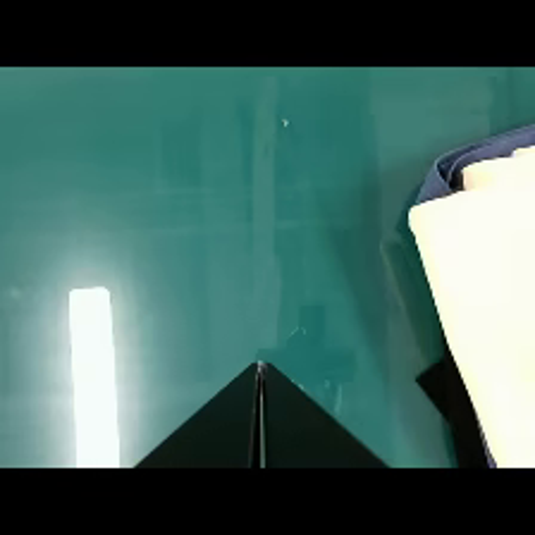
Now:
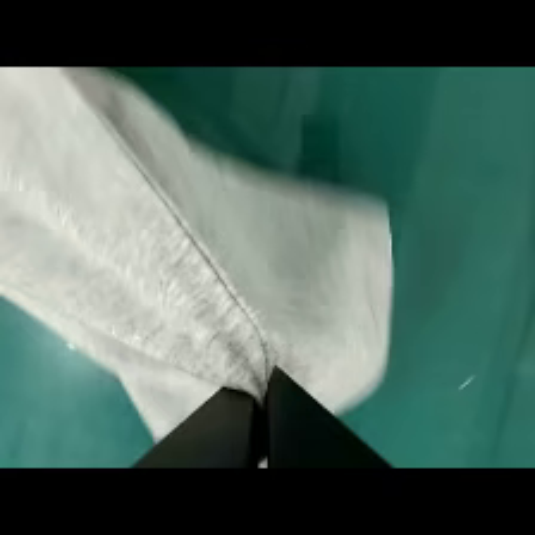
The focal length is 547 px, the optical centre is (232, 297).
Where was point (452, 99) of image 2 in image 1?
[279, 266]
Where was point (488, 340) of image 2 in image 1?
[362, 431]
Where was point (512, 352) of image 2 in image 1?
[384, 437]
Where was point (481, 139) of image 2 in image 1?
[306, 287]
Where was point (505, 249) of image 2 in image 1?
[350, 359]
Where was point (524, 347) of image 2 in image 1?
[391, 431]
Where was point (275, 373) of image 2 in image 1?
on the gripper
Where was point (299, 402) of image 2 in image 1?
on the gripper
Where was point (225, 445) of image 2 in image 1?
on the gripper
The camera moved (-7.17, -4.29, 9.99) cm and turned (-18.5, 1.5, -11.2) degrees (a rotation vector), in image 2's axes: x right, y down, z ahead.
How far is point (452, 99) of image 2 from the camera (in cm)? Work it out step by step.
Match in image 1: (279, 266)
Lens distortion: small
Corrected for the turn = (279, 266) rotated by (18.5, -1.5, 11.2) degrees = (291, 90)
Shift in x = 291 - 452 = -161 px
Pixels from centre = 291 - 232 = 59 px
Depth = (focal length * move right - pixels from centre * move ahead) / shift = (547 * (-7.17) - 59 * 9.99) / (-161) = (-3921.99 - 589.41) / (-161) = -4511.4 / (-161) = 28.0 cm
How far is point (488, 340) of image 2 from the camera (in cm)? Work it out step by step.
Match in image 1: (362, 431)
Lens distortion: small
Corrected for the turn = (362, 431) rotated by (18.5, -1.5, 11.2) degrees = (333, 273)
Shift in x = 333 - 488 = -155 px
Pixels from centre = 333 - 232 = 101 px
Depth = (focal length * move right - pixels from centre * move ahead) / shift = (547 * (-7.17) - 101 * 9.99) / (-155) = (-3921.99 - 1008.99) / (-155) = -4930.98 / (-155) = 31.8 cm
